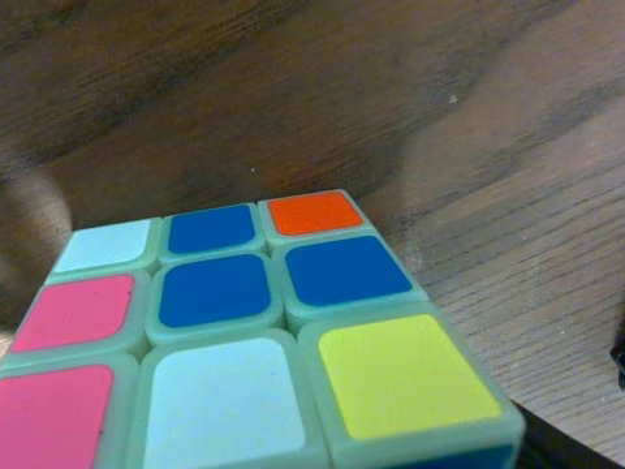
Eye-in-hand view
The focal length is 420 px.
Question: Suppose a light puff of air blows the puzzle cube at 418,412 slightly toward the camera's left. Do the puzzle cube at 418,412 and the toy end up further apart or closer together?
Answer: Closer together

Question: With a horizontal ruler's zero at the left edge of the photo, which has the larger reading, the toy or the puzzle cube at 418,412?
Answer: The puzzle cube

